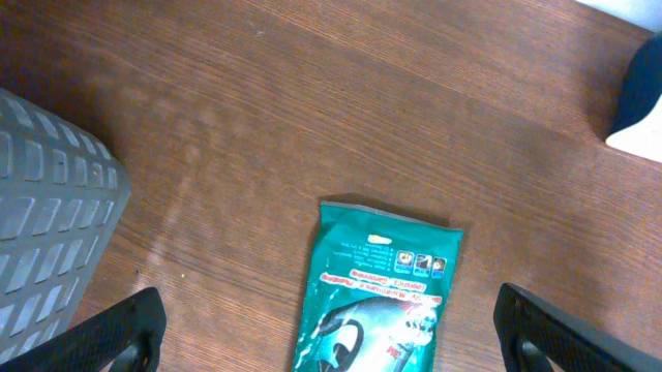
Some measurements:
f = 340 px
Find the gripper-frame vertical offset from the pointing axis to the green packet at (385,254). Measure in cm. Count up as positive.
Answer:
-12.3
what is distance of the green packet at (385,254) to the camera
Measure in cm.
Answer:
31.3
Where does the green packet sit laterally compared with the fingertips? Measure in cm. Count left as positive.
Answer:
-5.0
